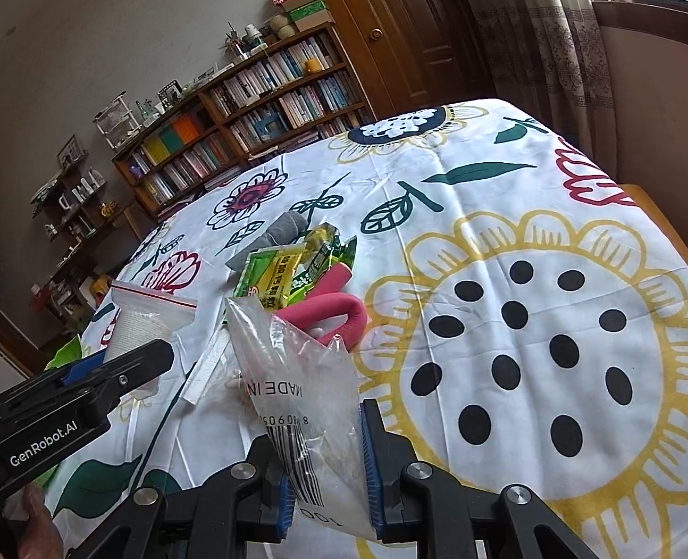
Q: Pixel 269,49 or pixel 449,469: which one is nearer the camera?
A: Pixel 449,469.
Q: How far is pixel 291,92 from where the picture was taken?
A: About 162.2 centimeters.
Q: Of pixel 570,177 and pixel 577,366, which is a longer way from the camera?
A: Pixel 570,177.
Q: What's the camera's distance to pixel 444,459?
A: About 13.0 centimeters.
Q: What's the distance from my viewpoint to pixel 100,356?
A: About 15.8 centimeters.
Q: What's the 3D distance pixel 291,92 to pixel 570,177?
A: About 175.7 centimeters.
